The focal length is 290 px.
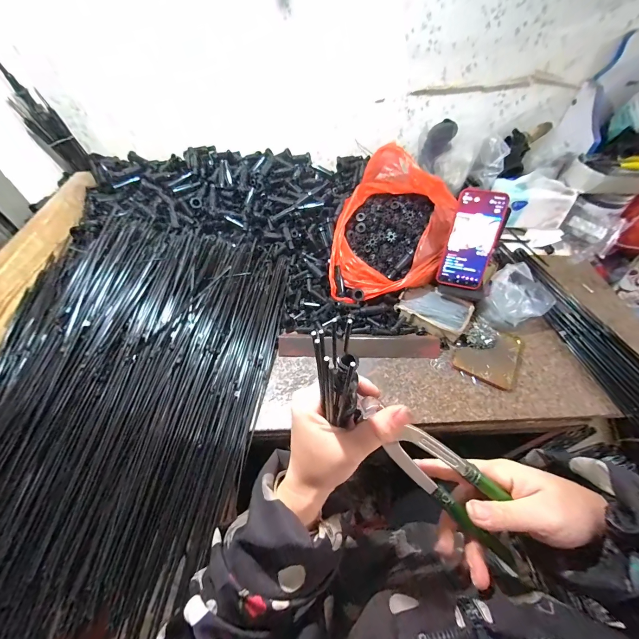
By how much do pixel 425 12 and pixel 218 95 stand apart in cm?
45.5

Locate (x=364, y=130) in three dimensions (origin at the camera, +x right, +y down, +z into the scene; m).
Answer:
(0.112, -0.475, 0.723)

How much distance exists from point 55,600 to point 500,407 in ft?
2.034

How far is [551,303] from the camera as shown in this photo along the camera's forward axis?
51.8 cm

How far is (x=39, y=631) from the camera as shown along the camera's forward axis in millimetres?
308

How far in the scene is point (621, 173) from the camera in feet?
2.021

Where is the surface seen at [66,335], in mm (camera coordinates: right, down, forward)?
(-383, 24, 437)

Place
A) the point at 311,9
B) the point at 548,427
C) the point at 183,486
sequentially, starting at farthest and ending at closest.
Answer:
the point at 311,9, the point at 548,427, the point at 183,486

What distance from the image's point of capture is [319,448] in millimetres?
220

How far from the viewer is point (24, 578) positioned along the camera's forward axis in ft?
1.072

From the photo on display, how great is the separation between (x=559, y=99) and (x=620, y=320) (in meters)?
0.527

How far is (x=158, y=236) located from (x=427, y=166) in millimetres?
620

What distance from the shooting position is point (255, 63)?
60.5 cm

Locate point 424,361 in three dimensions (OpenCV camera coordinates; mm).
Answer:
(188, 74, 514)

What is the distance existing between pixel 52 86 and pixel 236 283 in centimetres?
60.0

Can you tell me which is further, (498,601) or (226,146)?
(226,146)

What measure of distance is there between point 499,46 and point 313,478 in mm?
873

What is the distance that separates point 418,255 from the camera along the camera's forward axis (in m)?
0.530

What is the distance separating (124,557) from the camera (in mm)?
346

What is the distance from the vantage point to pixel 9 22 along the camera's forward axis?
1.766 ft

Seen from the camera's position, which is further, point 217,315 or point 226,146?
point 226,146

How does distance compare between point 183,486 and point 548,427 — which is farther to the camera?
point 548,427

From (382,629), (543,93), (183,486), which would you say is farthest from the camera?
(543,93)
